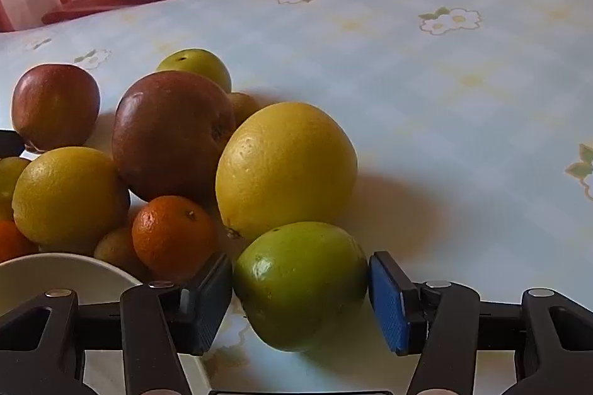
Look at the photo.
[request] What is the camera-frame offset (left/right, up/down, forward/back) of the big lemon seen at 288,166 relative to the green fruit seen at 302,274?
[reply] Left by 0.2 inches / up by 1.1 inches / forward by 2.1 inches.
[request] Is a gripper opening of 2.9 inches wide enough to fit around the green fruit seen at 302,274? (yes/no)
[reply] Yes.
